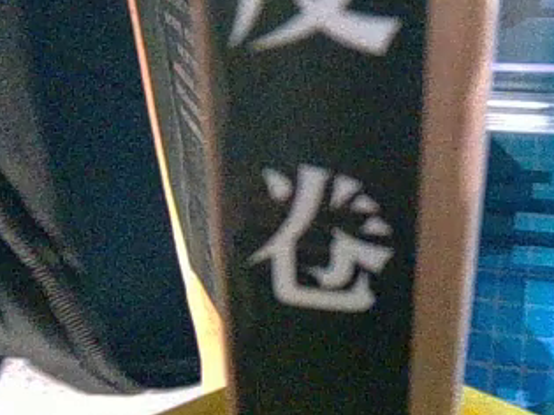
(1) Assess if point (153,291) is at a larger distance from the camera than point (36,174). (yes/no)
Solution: yes
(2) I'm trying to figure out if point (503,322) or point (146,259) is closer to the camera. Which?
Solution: point (146,259)
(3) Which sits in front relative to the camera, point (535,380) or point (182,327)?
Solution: point (182,327)
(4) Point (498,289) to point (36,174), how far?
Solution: about 692 millimetres
